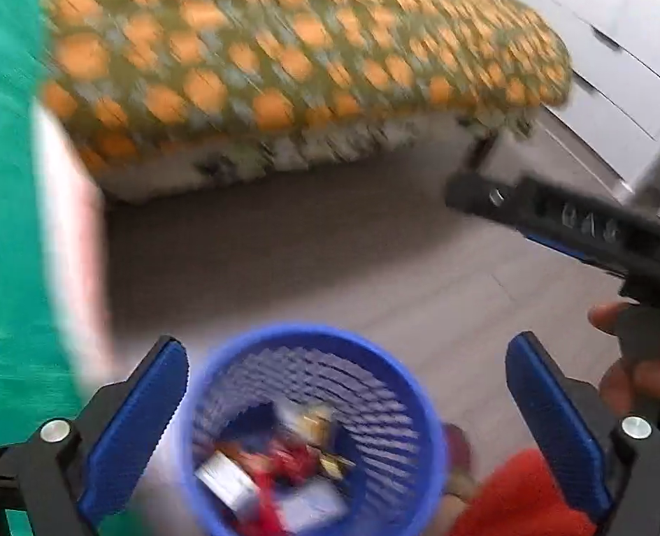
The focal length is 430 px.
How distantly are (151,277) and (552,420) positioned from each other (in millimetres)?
713

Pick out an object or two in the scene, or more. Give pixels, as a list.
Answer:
- red garment (522,530)
- blue mesh wastebasket (421,465)

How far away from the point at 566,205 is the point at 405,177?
0.96 m

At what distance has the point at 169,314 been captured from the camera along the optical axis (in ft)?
2.20

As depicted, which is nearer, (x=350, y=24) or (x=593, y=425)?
(x=593, y=425)

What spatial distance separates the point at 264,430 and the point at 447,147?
39.13 inches

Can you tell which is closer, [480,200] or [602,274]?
[480,200]

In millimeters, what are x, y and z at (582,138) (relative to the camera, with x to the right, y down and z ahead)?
(1032, -513, 1471)

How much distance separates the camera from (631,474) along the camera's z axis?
5.6 cm

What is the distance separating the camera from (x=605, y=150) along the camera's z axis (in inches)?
55.32

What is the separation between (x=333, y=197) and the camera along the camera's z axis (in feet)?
3.10

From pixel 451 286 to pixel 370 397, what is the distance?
46.0 centimetres

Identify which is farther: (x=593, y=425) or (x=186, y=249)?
(x=186, y=249)

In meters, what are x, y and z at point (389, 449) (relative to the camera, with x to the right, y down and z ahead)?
(0.068, 0.217, 0.475)

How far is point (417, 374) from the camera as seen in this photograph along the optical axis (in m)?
0.73

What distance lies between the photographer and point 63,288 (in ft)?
0.52

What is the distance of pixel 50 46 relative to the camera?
33.8cm

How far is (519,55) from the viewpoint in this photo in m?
0.77
